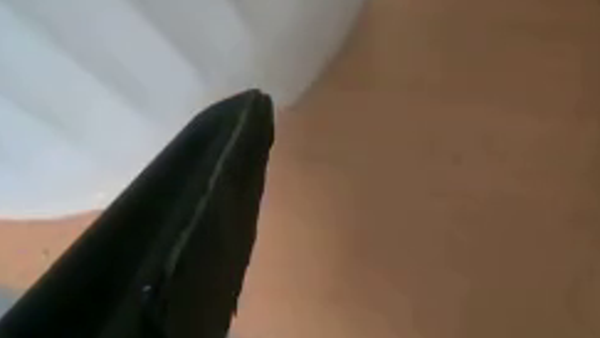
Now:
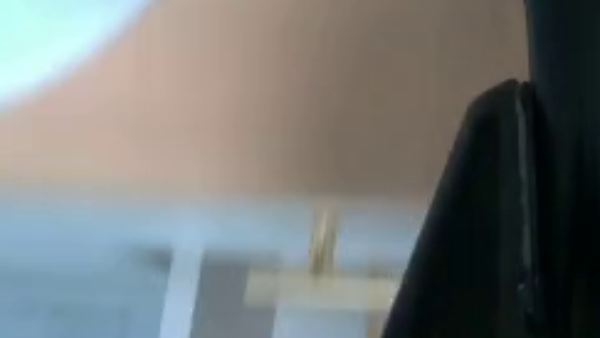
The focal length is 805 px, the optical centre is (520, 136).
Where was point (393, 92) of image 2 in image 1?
[521, 312]
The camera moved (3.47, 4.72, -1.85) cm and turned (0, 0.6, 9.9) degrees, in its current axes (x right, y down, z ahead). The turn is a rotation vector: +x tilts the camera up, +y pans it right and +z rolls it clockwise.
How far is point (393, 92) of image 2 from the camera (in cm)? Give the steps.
Match in image 1: (521, 312)
Lens distortion: small
With the camera's turn undone = (521, 312) rotated by (0, -0.6, -9.9) degrees = (543, 310)
Disparity in y = 310 − 92 = 218 px
Pixels from centre = 310 − 136 = 174 px
Depth = (focal length × move down − pixels from centre × move ahead) / disparity = (805 × 4.72 − 174 × (-1.85)) / 218 = (3799.6 − (-321.9)) / 218 = 4121.5 / 218 = 18.9 cm
